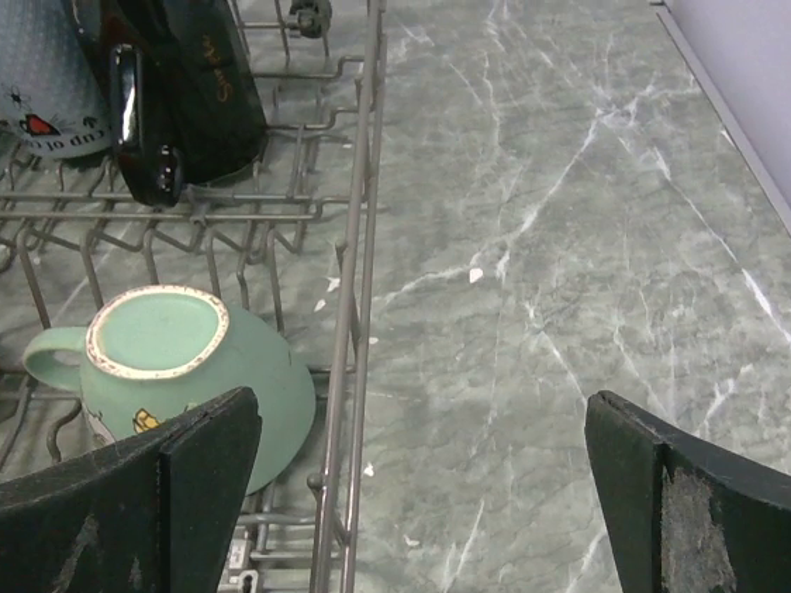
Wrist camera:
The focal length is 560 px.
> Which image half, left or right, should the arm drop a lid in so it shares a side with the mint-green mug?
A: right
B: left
B
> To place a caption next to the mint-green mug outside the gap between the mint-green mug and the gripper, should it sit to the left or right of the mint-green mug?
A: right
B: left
B
